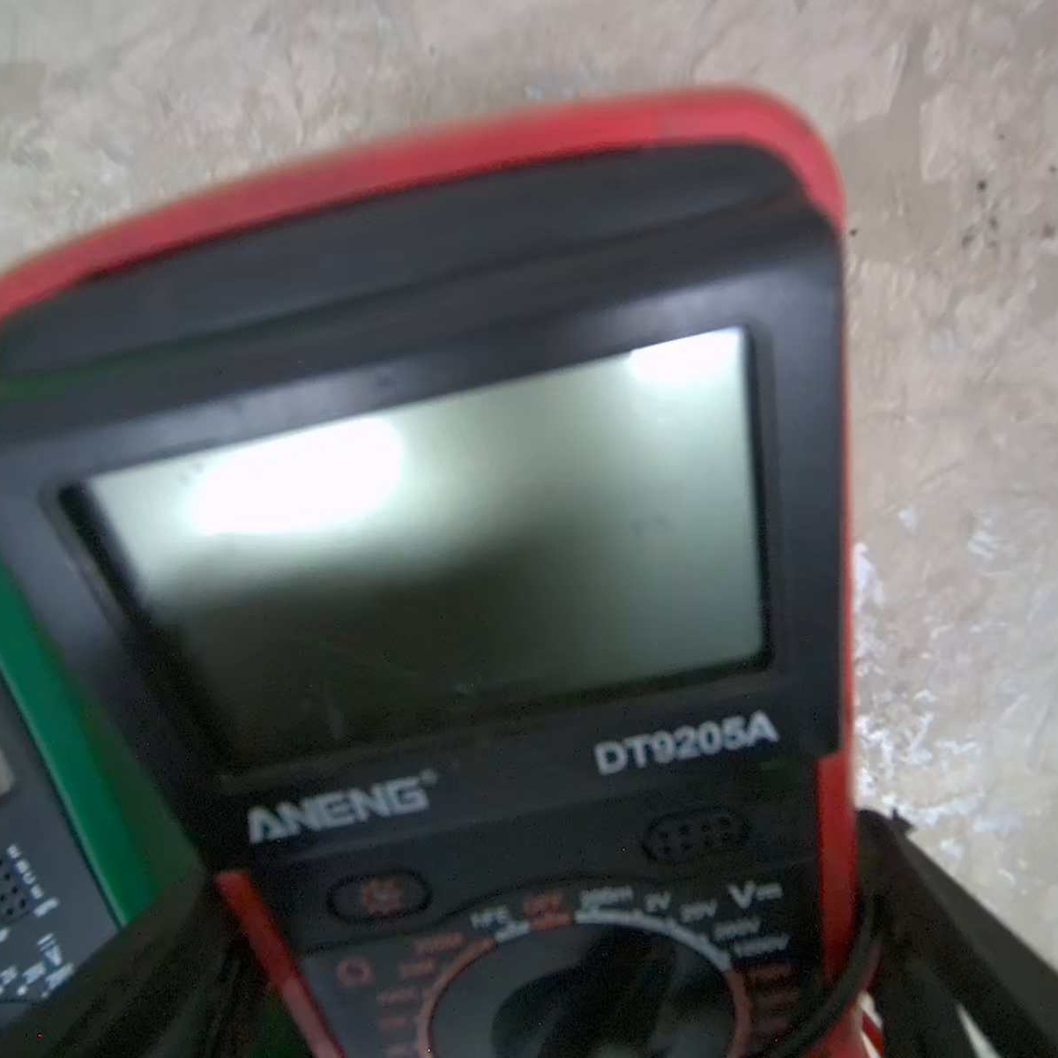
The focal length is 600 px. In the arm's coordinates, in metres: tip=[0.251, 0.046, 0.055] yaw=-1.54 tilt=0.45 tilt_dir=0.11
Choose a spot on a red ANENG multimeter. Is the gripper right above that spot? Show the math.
Red ANENG multimeter: at (393, 443)
Going straight down, the gripper lands at: (567, 863)
Gap right in the image ~ -0.015 m
Gap up in the image ~ 0.058 m
Image right, in the arm's axes = (cos(yaw), sin(yaw)) = (cos(-1.54), sin(-1.54)) = (0.031, -1.000)
Image up, in the arm's axes = (-sin(yaw), cos(yaw)) = (1.000, 0.031)
Move = gap right * image right + gap up * image up = -0.015 * (0.031, -1.000) + 0.058 * (1.000, 0.031) = (0.058, 0.017) m
New position = tip + move = (0.251, 0.046) + (0.058, 0.017) = (0.309, 0.063) m
Length of the move = sqrt(0.058**2 + 0.017**2) = 0.060 m
Lined up (within 0.02 m)? 0.060 >= 0.02, so no
